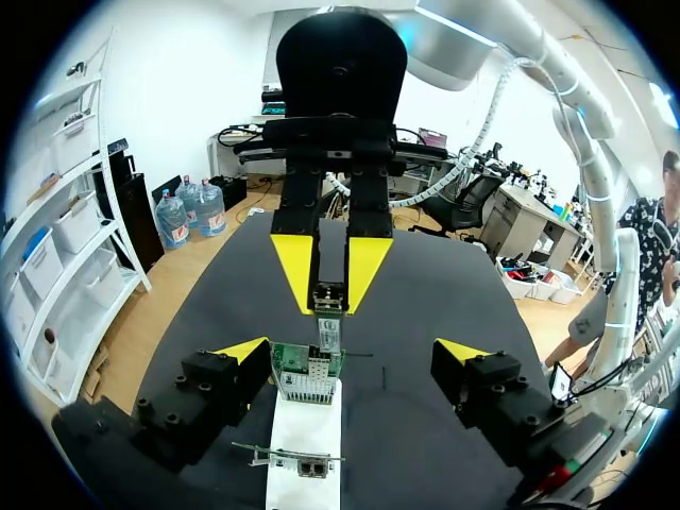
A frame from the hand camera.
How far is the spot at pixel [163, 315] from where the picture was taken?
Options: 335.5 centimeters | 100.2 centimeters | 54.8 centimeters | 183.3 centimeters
100.2 centimeters
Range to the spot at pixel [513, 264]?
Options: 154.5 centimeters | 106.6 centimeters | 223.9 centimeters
154.5 centimeters
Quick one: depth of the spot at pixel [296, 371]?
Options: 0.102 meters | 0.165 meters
0.165 meters
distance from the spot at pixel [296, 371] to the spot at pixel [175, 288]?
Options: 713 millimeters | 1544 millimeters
1544 millimeters
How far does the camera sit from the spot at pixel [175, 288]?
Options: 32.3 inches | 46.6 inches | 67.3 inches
46.6 inches
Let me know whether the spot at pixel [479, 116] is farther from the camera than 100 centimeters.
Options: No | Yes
Yes
